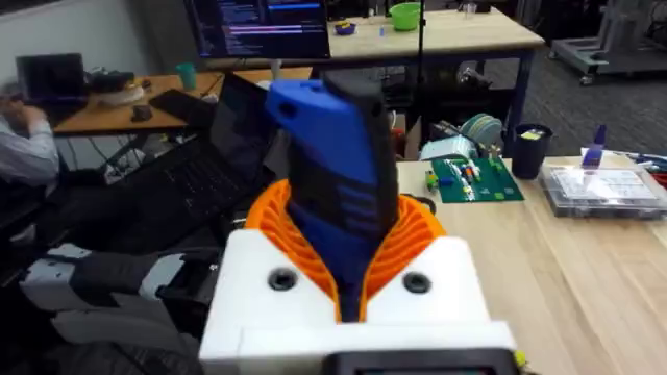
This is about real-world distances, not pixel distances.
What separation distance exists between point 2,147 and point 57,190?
0.302 meters

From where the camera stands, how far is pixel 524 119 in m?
3.119

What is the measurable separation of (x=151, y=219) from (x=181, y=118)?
0.689 meters

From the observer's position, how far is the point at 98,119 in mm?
1504

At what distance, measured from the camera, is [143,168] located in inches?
39.54

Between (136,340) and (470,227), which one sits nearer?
(136,340)

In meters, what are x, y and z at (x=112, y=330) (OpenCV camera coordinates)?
(-0.260, 0.172, 0.438)

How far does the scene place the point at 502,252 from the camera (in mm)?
653

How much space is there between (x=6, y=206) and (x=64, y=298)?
47.00 inches

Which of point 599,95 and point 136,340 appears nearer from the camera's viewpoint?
point 136,340

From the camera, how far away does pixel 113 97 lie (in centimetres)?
157.4

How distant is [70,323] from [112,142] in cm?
267.6

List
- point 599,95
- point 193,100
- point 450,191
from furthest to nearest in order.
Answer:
point 599,95 → point 193,100 → point 450,191

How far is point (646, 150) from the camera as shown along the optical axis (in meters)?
2.585

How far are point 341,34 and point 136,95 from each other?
1300 millimetres

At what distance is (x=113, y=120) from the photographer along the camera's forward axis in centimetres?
148.3

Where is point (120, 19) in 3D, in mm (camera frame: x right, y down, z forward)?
(-1501, -1125, 2625)

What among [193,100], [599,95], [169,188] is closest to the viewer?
[169,188]

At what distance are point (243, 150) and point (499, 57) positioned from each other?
1700mm

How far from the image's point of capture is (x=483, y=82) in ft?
8.280

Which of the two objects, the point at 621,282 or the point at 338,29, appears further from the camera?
the point at 338,29

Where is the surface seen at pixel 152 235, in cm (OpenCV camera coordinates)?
(-38.7, 11.3, 79.6)

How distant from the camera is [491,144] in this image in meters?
1.138
